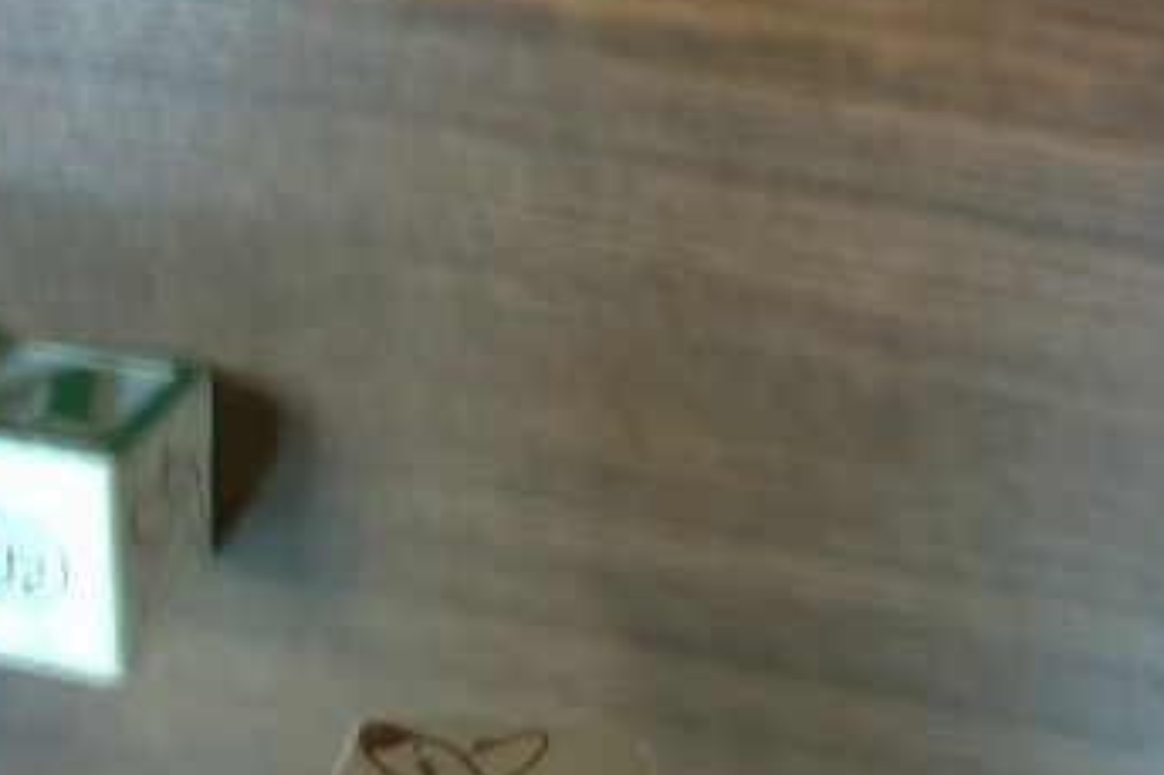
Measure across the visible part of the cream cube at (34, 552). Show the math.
True span ≈ 4.0 cm
Opposite edges: (31, 669), (41, 344)
Span in pixels = √((41 − 31)² + (669 − 344)²) = 325 px
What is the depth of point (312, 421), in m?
0.144
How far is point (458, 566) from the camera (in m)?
0.151
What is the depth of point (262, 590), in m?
0.158
